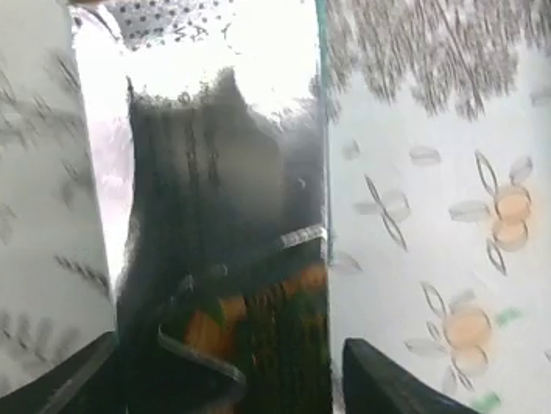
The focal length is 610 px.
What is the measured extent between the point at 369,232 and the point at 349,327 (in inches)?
1.09

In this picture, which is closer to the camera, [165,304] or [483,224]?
[165,304]

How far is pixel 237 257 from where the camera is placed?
0.411 feet

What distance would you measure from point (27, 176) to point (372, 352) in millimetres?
101

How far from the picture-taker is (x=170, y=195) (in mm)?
123

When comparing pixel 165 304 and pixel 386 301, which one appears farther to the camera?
pixel 386 301

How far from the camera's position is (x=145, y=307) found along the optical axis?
127 millimetres

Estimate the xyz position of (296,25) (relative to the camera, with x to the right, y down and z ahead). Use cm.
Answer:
(0.4, -3.3, 11.8)

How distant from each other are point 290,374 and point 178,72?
66 millimetres

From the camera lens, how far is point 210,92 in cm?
11.9

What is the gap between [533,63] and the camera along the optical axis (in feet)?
0.534

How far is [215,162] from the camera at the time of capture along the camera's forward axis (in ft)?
0.400

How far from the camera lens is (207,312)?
127 millimetres

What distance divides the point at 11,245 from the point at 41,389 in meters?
0.075

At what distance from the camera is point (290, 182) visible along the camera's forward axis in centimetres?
12.3

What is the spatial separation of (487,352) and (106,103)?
125 mm

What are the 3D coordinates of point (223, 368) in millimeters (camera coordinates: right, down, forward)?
(-11, 35, 128)

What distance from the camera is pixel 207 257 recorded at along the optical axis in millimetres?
125

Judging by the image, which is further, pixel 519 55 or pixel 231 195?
pixel 519 55

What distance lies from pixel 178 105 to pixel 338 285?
0.075 metres

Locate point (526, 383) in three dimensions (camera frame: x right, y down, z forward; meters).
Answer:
(0.073, 0.052, 0.177)
